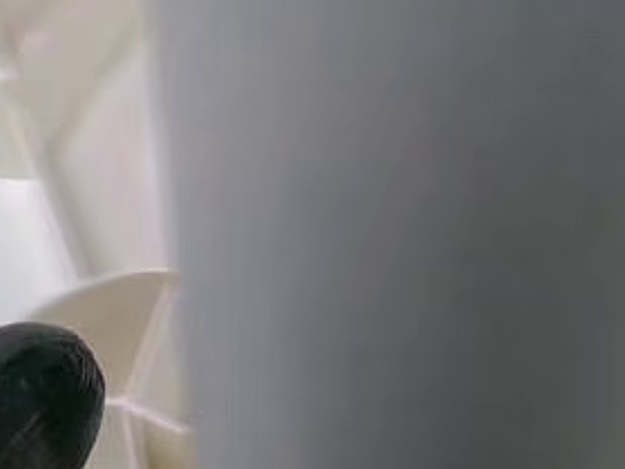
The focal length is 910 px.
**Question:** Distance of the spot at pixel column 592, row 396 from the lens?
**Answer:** 6.4 cm

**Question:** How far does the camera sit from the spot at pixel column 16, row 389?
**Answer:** 7.9 cm

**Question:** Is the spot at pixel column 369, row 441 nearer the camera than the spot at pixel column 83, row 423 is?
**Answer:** Yes

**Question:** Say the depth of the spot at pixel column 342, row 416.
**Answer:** 5.8 cm

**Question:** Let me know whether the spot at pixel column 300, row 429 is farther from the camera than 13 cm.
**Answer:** No

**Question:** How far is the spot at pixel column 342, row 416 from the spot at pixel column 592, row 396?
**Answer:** 1.9 cm

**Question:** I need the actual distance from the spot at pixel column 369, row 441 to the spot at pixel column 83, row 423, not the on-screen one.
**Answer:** 4.3 cm

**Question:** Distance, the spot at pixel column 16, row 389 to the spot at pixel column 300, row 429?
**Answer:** 3.2 cm

